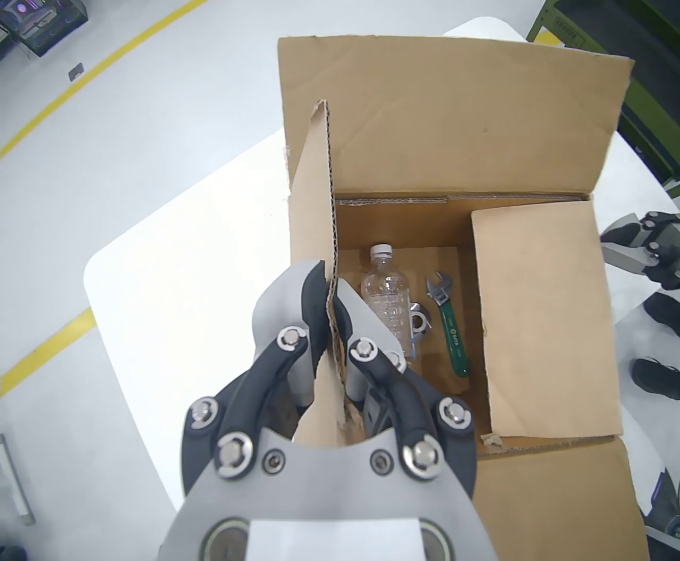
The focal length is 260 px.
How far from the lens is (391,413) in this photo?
0.234 ft

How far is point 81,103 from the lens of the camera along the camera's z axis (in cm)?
138.7

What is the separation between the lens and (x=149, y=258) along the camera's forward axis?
1.551ft

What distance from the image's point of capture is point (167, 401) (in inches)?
16.87

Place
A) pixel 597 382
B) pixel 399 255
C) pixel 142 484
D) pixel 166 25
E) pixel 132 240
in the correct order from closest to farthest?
pixel 597 382
pixel 399 255
pixel 132 240
pixel 142 484
pixel 166 25

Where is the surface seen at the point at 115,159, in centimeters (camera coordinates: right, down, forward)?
(-115.2, -66.8, 128.2)

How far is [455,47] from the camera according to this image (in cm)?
17.1

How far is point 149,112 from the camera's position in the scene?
1.304 meters

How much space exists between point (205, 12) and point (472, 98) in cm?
210.2

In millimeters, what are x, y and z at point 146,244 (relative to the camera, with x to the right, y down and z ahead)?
(-357, -76, 478)

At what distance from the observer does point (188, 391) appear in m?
0.427

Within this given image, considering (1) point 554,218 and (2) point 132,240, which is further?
(2) point 132,240

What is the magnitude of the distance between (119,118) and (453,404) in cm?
199.4

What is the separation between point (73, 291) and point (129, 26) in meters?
1.728

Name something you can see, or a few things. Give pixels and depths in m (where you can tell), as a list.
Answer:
- small metal fitting [419, 318]: 0.349 m
- wrench [450, 332]: 0.347 m
- clear plastic bottle [386, 296]

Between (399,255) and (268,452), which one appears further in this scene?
(399,255)

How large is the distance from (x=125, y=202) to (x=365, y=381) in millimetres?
1617

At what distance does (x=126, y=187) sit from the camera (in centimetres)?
124.3
